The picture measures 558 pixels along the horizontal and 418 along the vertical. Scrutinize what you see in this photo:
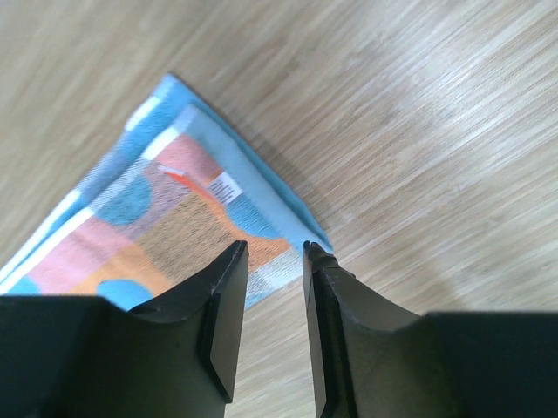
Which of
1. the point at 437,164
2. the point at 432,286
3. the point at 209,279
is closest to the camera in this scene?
the point at 209,279

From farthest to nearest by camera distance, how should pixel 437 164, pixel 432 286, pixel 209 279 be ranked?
pixel 432 286
pixel 437 164
pixel 209 279

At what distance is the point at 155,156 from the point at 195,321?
145mm

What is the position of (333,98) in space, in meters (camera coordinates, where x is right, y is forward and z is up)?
(0.028, 0.176, 0.057)

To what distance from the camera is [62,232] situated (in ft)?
0.751

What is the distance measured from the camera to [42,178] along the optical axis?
0.222m

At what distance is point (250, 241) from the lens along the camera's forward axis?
0.201 m

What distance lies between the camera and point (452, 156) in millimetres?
180

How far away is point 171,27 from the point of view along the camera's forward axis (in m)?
0.172

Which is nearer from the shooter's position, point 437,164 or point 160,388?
point 160,388

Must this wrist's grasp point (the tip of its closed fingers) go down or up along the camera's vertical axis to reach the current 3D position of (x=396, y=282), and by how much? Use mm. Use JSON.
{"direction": "down", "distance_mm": 29}

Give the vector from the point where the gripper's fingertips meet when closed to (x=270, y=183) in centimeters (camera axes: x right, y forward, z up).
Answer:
(-0.3, 4.2, 3.2)

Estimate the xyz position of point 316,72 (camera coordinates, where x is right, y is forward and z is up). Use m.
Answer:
(0.018, 0.172, 0.069)

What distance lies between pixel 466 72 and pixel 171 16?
5.83 inches

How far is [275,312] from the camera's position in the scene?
242mm

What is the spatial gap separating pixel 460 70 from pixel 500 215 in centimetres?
8.4

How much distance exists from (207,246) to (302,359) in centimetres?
11.6

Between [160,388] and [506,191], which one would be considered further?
[506,191]

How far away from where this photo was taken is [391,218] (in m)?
0.200

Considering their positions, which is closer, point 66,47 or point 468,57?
point 468,57

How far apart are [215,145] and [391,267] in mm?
129

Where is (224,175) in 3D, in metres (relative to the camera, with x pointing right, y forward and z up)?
(-0.031, 0.188, 0.018)

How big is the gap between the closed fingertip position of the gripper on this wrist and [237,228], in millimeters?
58

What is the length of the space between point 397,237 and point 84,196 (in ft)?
0.654

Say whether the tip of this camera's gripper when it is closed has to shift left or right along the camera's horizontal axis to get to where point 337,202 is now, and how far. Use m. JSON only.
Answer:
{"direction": "right", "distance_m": 0.036}

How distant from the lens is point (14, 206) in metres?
0.235

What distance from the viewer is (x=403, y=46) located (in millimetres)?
162
